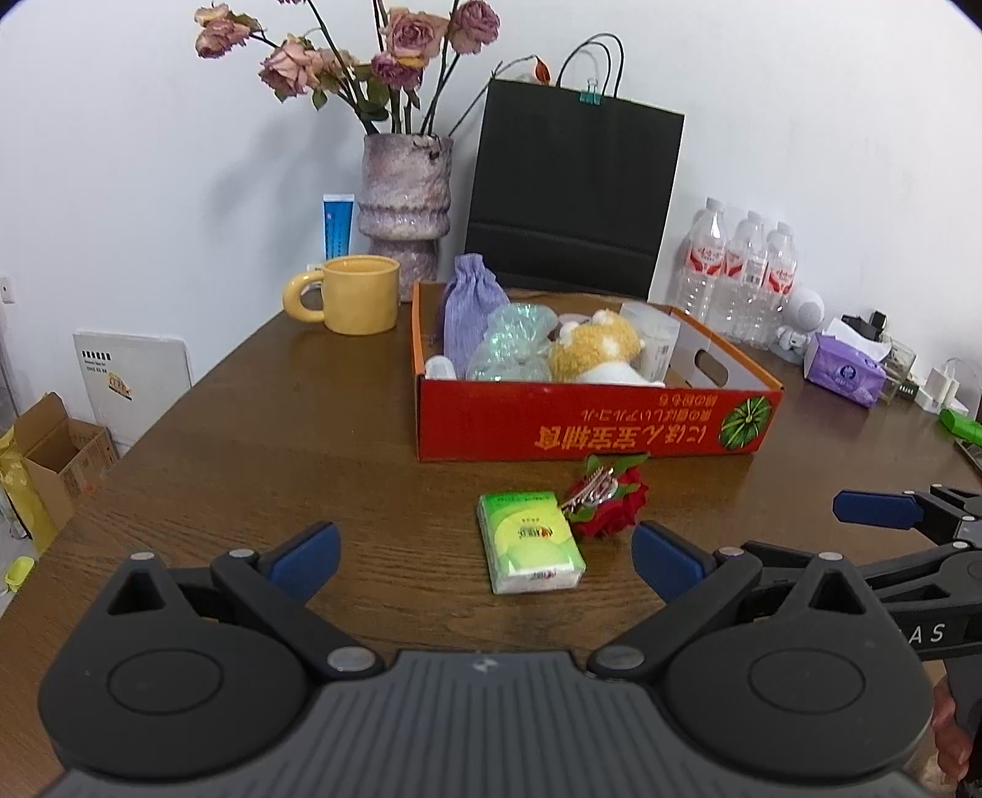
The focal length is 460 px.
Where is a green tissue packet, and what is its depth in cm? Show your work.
Location: (531, 541)
Opposite edges: (484, 550), (571, 533)
Apparent span = √((571 - 484)² + (550 - 533)²) = 89 px
Real span ≈ 5.2 cm
Distance from the camera = focal length × real span / apparent span = 460 × 5.2 / 89 = 26.9 cm
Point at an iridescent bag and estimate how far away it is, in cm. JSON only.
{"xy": [513, 350], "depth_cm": 40.6}
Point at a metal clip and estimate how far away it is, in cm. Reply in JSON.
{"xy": [602, 494], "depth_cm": 27.5}
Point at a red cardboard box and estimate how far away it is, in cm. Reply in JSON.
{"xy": [599, 424], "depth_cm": 34.0}
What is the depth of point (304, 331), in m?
0.518
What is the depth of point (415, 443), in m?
0.356
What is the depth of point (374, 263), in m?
0.557
